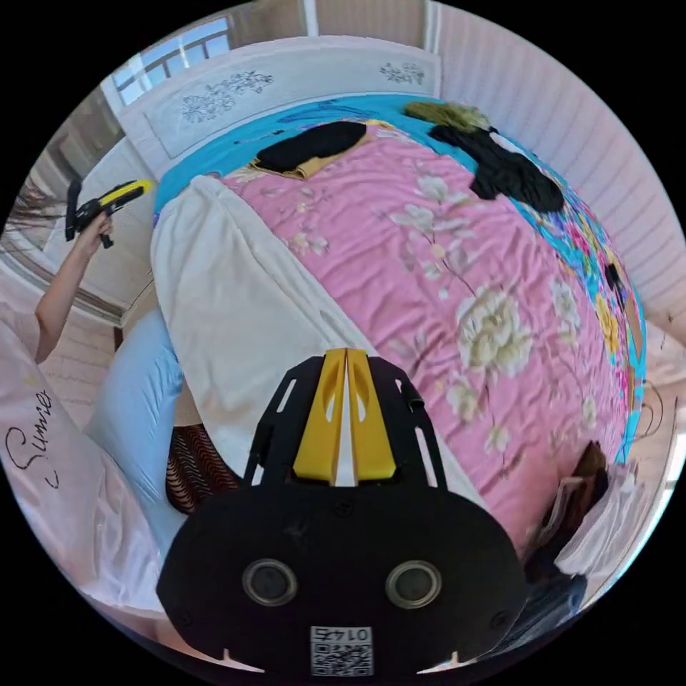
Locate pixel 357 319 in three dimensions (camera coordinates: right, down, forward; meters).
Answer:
(0.016, -0.039, 0.253)

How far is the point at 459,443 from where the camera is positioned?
20.7cm

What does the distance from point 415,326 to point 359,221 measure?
0.194 meters

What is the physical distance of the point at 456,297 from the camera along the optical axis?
10.20 inches

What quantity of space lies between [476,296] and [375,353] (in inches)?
7.25

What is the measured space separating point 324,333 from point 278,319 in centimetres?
5.8

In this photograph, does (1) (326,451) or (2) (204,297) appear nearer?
(1) (326,451)

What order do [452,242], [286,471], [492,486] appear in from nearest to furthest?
[286,471], [492,486], [452,242]

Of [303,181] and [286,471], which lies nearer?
[286,471]

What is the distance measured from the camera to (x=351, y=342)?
0.242 metres

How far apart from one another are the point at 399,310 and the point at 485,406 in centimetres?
17.4

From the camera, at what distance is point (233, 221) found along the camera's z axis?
0.236 metres

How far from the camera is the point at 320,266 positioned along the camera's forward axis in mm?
268

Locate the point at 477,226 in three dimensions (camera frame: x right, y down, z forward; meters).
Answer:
(0.243, -0.225, 0.276)

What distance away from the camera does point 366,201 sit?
0.962 feet

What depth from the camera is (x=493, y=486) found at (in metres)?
0.189

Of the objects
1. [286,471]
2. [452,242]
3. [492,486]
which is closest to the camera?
[286,471]

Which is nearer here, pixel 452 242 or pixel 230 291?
pixel 230 291

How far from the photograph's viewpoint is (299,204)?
29.3 cm

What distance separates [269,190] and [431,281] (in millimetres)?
362

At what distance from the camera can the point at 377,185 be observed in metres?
0.301

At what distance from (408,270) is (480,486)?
1.052 feet

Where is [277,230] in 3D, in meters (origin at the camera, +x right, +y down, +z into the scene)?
(-0.109, -0.193, 0.279)
